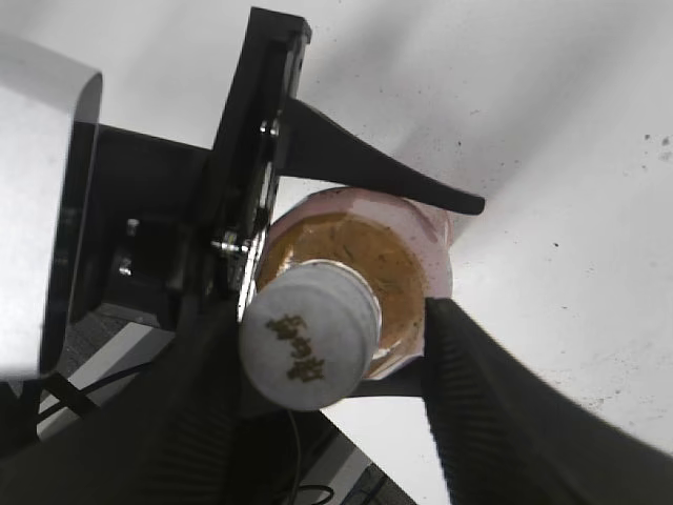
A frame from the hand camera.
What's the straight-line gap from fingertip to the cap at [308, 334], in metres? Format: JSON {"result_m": 0.011}
